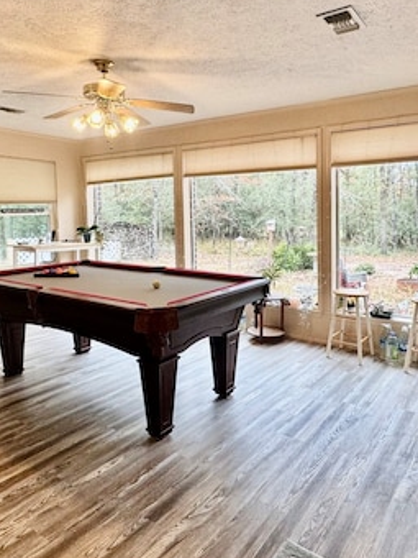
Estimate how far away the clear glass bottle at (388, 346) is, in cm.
408.2
